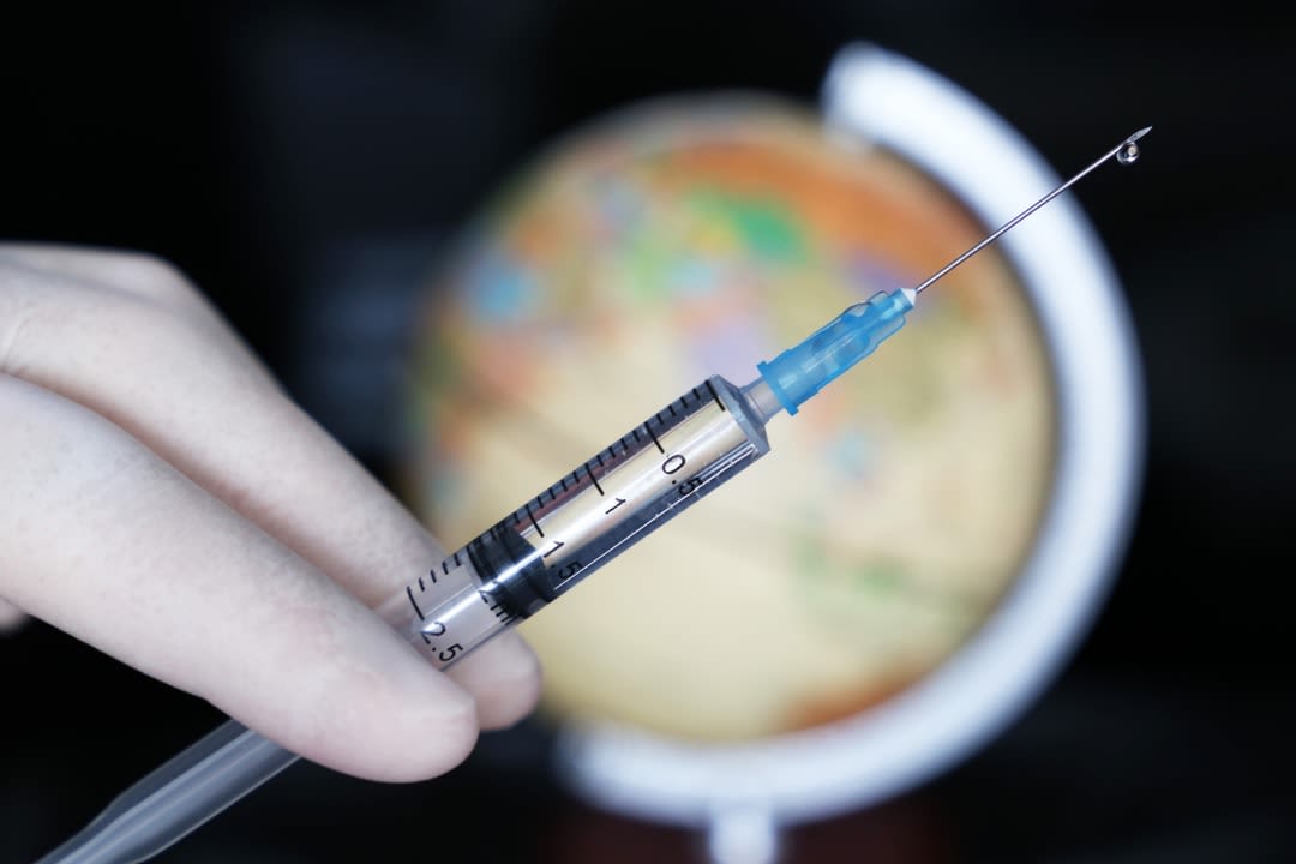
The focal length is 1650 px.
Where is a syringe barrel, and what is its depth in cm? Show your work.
Pixel: (582, 521)
Edge pixels: (407, 637), (757, 408)
Span in pixels = sqrt((757 - 407)**2 + (637 - 408)**2) = 418 px
Actual span ~ 4.8 cm
Depth = focal length * actual span / span in pixels = 1650 * 4.8 / 418 = 18.9 cm
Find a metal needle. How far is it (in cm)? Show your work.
Pixel: (1119, 151)
Edge pixels: (913, 292), (1150, 129)
Span in pixels = sqrt((1150 - 913)**2 + (292 - 129)**2) = 288 px
Actual span ~ 3.0 cm
Depth = focal length * actual span / span in pixels = 1650 * 3.0 / 288 = 17.2 cm
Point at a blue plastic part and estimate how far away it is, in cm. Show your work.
Pixel: (835, 347)
Edge pixels: (773, 390), (911, 293)
Span in pixels = sqrt((911 - 773)**2 + (390 - 293)**2) = 169 px
Actual span ~ 1.9 cm
Depth = focal length * actual span / span in pixels = 1650 * 1.9 / 169 = 18.6 cm
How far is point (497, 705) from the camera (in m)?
0.203
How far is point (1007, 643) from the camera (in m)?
0.265
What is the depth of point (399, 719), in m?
0.177
